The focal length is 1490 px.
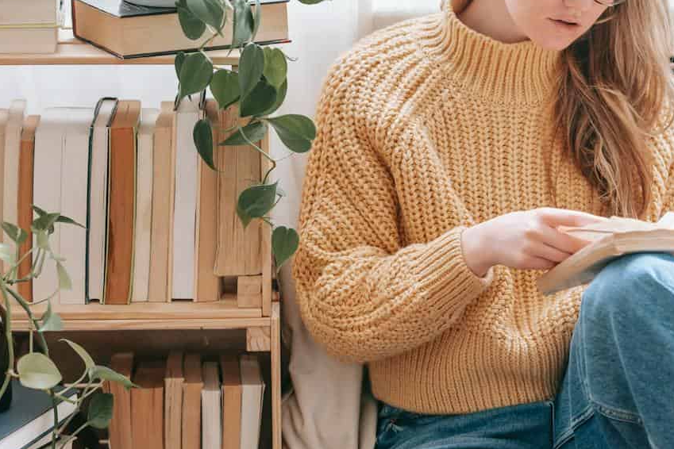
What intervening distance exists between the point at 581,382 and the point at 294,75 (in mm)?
603

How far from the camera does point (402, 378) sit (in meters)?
1.82

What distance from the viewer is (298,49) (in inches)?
78.6

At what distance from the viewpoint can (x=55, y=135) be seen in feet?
5.85

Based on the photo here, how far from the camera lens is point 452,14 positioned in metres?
1.79

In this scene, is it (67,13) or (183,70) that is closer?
(183,70)

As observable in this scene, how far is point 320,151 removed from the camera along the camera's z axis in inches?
70.9

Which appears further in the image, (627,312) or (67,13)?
(67,13)

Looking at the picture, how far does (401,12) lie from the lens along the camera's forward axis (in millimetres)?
1994

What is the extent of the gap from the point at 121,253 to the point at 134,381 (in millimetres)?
179

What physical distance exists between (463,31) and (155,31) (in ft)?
1.20

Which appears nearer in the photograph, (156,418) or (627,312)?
(627,312)

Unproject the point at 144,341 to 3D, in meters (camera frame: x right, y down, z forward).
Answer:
(-0.27, 0.17, 2.10)

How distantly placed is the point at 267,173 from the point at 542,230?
1.10 feet

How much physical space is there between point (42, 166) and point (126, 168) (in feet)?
0.33

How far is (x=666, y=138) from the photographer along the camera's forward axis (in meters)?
1.86

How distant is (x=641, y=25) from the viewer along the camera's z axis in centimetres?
178

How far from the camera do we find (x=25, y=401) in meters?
1.74

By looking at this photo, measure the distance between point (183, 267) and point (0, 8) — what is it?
383mm

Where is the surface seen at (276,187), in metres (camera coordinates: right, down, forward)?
(-0.07, -0.04, 1.72)

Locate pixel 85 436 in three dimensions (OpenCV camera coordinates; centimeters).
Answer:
(-33, 28, 198)
